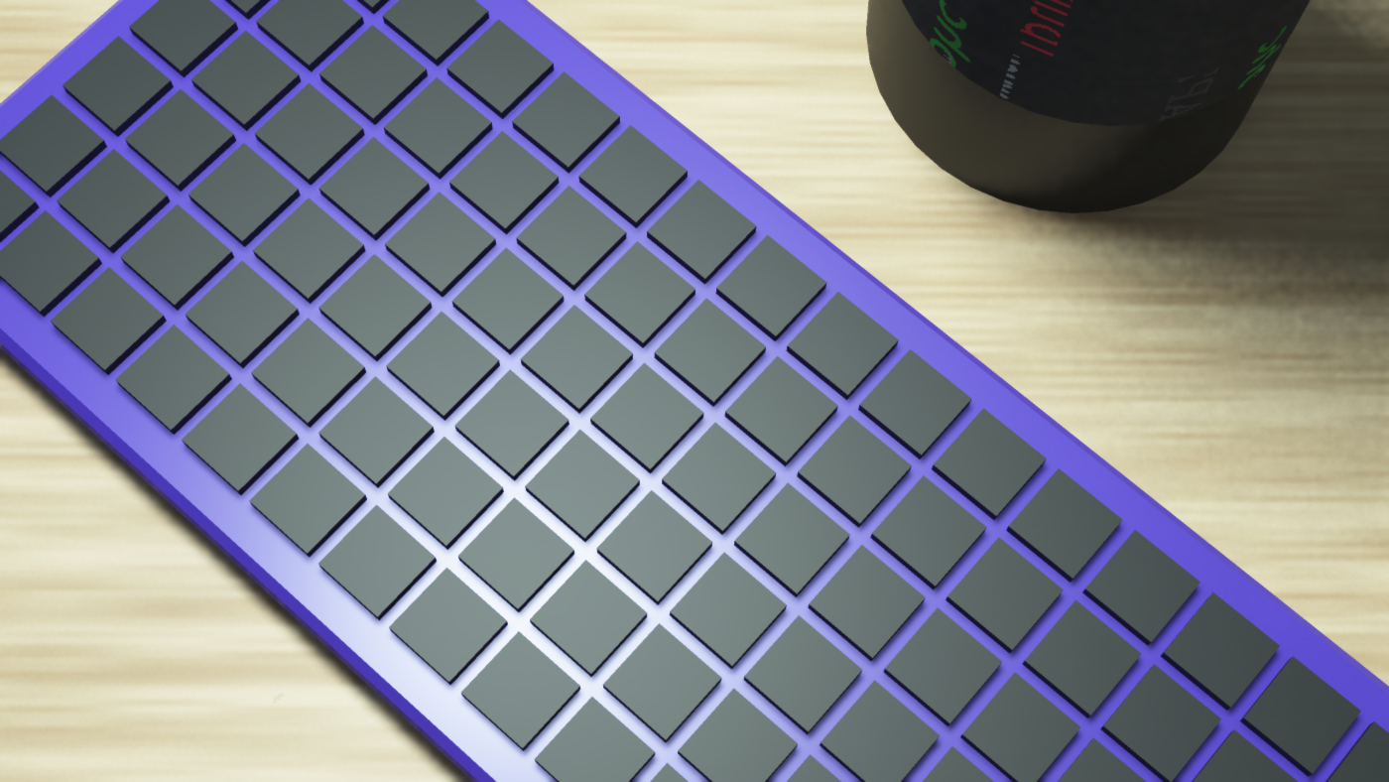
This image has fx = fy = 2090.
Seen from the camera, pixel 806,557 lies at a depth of 40.6 cm.
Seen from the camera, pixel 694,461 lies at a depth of 41.3 cm.
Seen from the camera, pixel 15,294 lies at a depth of 42.6 cm.
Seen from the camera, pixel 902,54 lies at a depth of 43.7 cm.
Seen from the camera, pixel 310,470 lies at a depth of 41.1 cm.
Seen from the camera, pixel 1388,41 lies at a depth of 46.9 cm.
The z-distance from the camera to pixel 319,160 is 43.5 cm.
